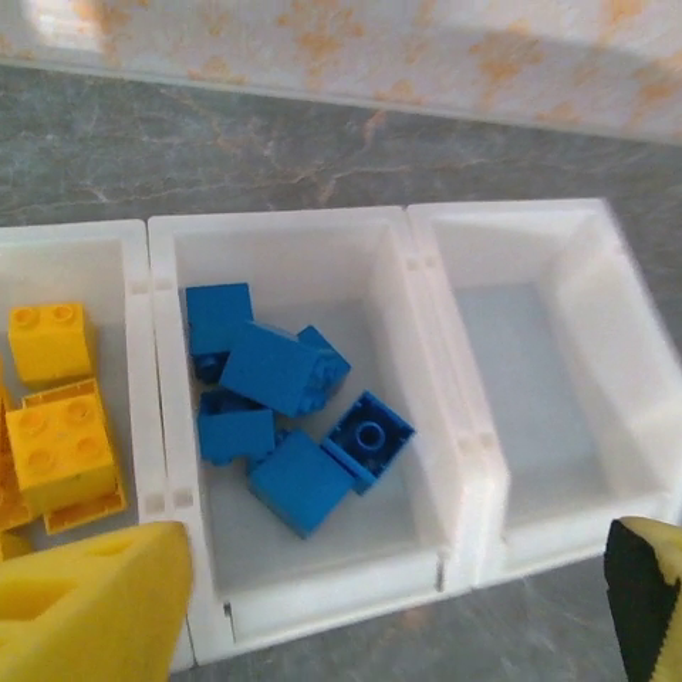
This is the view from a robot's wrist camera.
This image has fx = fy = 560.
Q1. How far must the end effector move forward until its tips are level with the tray at 428,357?
A1. Looks like 5.9 inches.

Q2. In the left-right direction, how far is the tray at 428,357 from the fingers?
A2. From here, 0.6 inches right.

